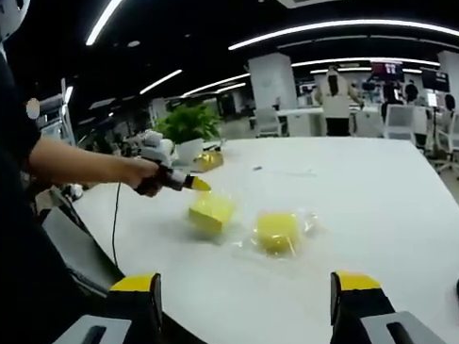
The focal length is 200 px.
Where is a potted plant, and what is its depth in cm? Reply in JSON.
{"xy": [188, 125], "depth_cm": 93.2}
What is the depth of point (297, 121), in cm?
313.5
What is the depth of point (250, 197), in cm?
56.0
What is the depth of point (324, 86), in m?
2.319
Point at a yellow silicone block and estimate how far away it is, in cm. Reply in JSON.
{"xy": [210, 214], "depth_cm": 40.2}
